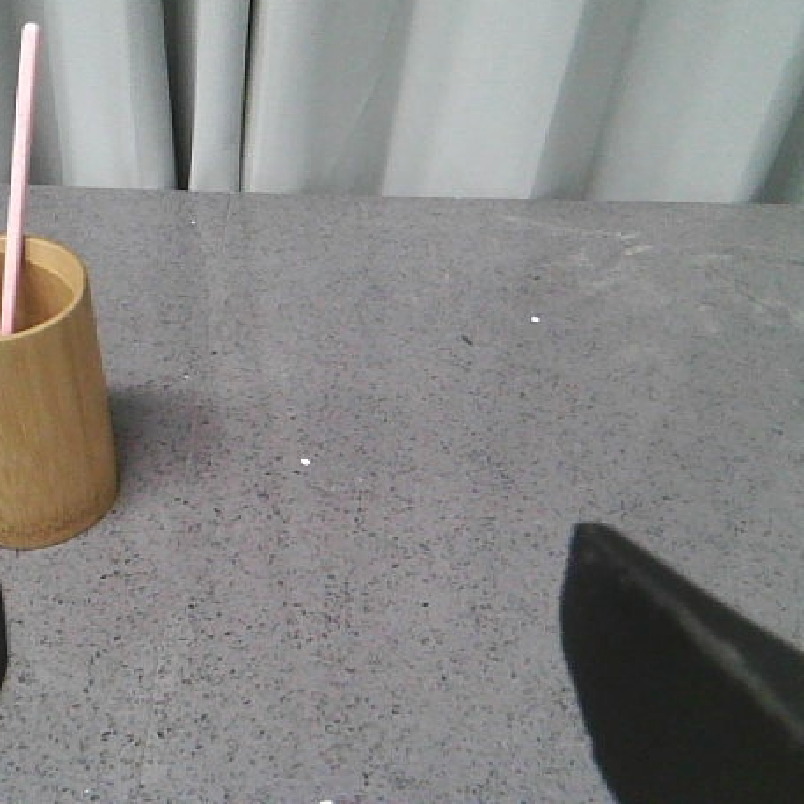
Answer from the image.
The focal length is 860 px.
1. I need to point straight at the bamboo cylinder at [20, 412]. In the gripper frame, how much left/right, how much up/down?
11.1 cm to the left, 7.5 cm down
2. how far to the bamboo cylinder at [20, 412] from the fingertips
around 26.7 cm
